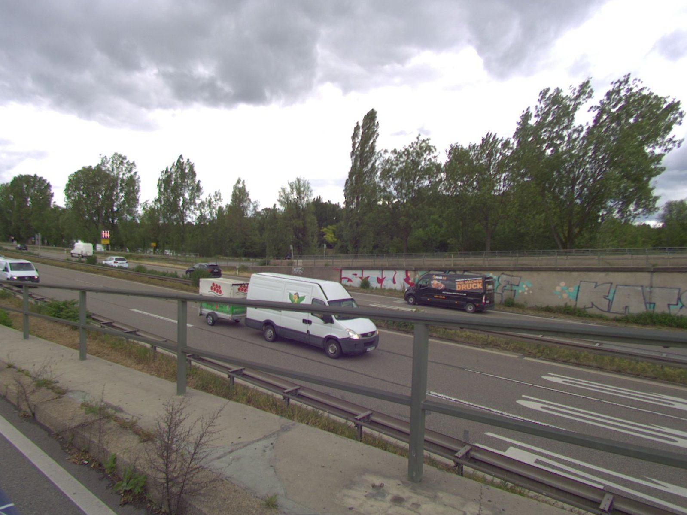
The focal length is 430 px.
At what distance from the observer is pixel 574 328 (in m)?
25.3

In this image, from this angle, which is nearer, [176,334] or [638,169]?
[176,334]

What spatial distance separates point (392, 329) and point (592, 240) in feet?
104

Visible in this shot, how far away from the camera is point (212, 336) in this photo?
58.9 ft

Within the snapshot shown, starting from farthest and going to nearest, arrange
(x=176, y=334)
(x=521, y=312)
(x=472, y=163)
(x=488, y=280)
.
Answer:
(x=472, y=163) > (x=521, y=312) > (x=488, y=280) > (x=176, y=334)

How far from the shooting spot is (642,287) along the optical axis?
28.1 metres

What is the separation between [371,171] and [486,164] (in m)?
15.2

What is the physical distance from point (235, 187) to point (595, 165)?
56.5m

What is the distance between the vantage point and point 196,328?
19386 millimetres

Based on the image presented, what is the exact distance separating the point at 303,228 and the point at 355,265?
57.1ft

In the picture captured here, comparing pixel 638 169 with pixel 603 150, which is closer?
pixel 638 169

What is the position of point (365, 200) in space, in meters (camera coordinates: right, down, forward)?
(2.53, -6.59, 51.32)

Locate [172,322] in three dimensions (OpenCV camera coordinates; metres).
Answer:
(-8.34, 3.11, 20.30)

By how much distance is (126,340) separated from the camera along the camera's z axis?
1616 cm

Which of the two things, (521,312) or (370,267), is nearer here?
(521,312)

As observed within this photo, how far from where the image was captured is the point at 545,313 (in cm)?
3044

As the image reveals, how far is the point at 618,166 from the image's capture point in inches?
1524

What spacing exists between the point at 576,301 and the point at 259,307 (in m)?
23.0

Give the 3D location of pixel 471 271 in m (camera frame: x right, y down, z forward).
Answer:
(9.96, 1.06, 34.48)

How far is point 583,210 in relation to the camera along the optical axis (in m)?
42.9

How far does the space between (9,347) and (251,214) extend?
2741 inches

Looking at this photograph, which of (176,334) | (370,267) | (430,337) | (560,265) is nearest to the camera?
(176,334)

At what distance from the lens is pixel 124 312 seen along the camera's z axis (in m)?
22.4
